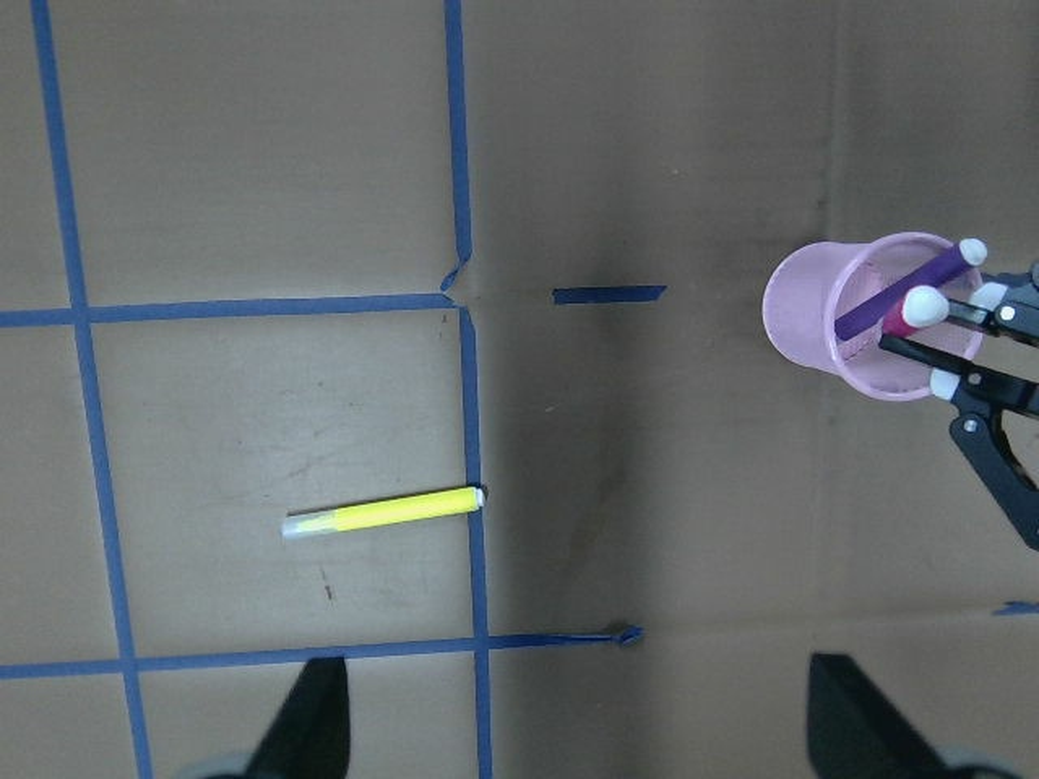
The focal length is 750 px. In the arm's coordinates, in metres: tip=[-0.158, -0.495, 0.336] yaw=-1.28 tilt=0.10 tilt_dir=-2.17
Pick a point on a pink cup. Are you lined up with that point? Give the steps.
Pink cup: pixel (823, 279)
Going straight down, the gripper lands at: (510, 387)
Offset right in the image ≈ 0.171 m
Offset up in the image ≈ 0.070 m
Image right, in the arm's axes = (cos(yaw), sin(yaw)) = (cos(-1.28), sin(-1.28)) = (0.287, -0.958)
Image up, in the arm's axes = (-sin(yaw), cos(yaw)) = (0.958, 0.287)
Move = offset right × image right + offset up × image up = 0.171 × (0.287, -0.958) + 0.070 × (0.958, 0.287) = (0.116, -0.144) m
Goal = tip + move = (-0.158, -0.495) + (0.116, -0.144) = (-0.042, -0.639) m
Distance to move = √(0.116² + (-0.144)²) = 0.185 m
Lined up (within 0.02 m)? 0.185 ≥ 0.02, so no
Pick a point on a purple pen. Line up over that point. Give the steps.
Purple pen: pixel (968, 252)
Going straight down, the gripper lands at: (510, 387)
Offset right in the image ≈ 0.228 m
Offset up in the image ≈ 0.084 m
Image right, in the arm's axes = (cos(yaw), sin(yaw)) = (cos(-1.28), sin(-1.28)) = (0.287, -0.958)
Image up, in the arm's axes = (-sin(yaw), cos(yaw)) = (0.958, 0.287)
Move = offset right × image right + offset up × image up = 0.228 × (0.287, -0.958) + 0.084 × (0.958, 0.287) = (0.146, -0.194) m
Goal = tip + move = (-0.158, -0.495) + (0.146, -0.194) = (-0.012, -0.689) m
Distance to move = √(0.146² + (-0.194)²) = 0.243 m
Lined up before the move (within 0.02 m)? 0.243 ≥ 0.02, so no
